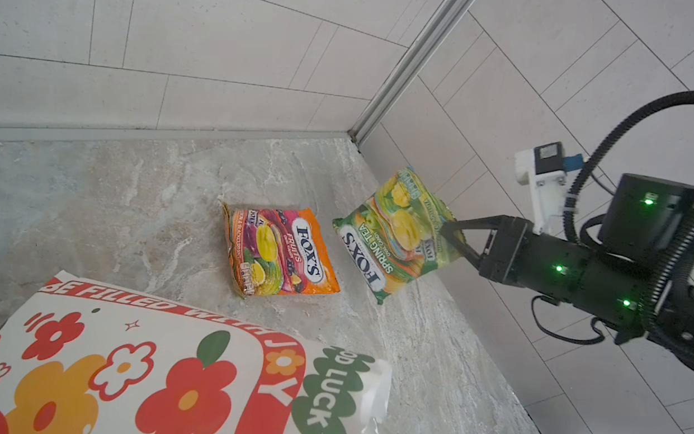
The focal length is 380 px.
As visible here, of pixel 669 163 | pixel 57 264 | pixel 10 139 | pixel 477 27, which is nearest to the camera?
pixel 57 264

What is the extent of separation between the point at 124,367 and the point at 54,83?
14.86 inches

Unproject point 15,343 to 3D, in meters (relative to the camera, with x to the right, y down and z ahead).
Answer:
(-0.234, 0.083, 0.245)

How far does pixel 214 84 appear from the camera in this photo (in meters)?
0.578

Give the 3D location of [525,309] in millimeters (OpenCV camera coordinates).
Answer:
(341, 170, 728)

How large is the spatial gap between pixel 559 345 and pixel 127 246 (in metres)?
0.726

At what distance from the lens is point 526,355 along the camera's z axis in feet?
2.409

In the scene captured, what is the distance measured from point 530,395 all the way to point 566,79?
54.3 centimetres

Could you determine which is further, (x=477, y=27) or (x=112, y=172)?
(x=477, y=27)

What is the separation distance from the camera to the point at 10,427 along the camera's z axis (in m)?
0.192

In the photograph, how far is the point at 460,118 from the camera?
777 mm

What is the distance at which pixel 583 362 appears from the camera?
671mm

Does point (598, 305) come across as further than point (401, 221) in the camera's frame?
No

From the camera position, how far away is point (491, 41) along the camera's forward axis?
0.723m

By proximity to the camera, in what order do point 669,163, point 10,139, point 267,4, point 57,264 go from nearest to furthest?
point 57,264 < point 10,139 < point 267,4 < point 669,163

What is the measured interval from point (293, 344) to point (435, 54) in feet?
2.321

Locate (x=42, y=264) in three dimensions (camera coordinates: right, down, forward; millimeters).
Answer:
(-306, 45, 357)

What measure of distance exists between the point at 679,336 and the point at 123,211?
0.573 meters

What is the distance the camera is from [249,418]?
190mm

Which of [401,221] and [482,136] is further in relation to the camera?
[482,136]

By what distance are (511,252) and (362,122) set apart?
22.53 inches

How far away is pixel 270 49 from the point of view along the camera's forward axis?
23.23 inches

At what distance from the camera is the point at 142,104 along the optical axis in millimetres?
526
